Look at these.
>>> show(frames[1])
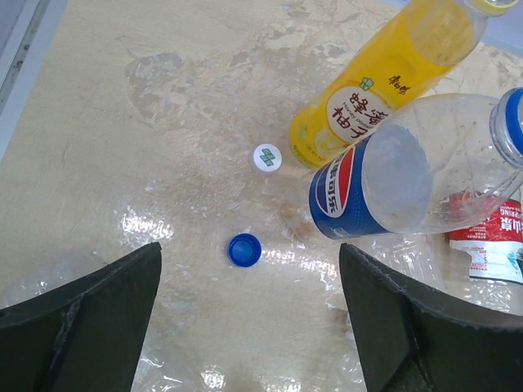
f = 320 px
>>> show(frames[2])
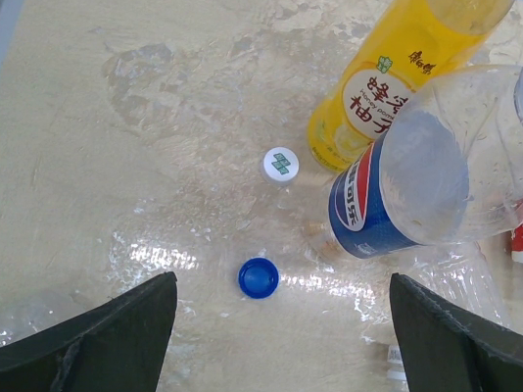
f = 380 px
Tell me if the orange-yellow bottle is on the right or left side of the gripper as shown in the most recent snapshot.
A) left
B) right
B

